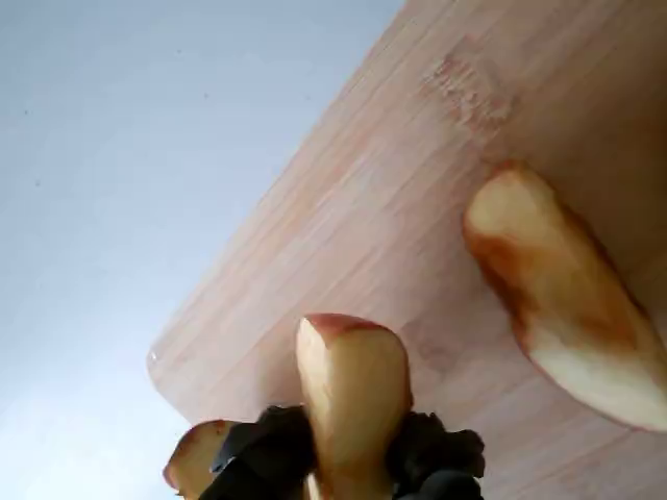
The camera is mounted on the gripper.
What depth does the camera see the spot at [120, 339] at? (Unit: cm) About 19.9 cm.
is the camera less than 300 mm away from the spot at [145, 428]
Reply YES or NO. YES.
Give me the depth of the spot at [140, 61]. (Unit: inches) About 5.9 in.
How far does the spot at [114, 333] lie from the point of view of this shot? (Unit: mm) About 199 mm.
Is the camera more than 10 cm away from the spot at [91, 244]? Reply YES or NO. YES.
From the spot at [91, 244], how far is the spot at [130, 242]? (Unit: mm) About 25 mm.
